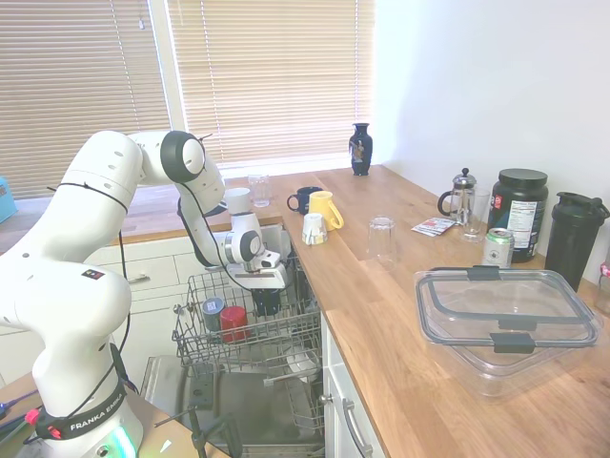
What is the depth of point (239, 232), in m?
1.057
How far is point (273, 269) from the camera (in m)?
1.153
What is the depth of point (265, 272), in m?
1.179
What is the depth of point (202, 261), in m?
1.068
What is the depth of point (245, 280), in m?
1.210
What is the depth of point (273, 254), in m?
1.178
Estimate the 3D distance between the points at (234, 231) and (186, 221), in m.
0.145
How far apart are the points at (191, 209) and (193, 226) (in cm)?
8.0
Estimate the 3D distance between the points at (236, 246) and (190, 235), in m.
0.129
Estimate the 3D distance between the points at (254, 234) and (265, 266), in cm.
12.6
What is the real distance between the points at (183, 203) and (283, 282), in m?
0.408
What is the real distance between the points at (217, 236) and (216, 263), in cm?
8.0
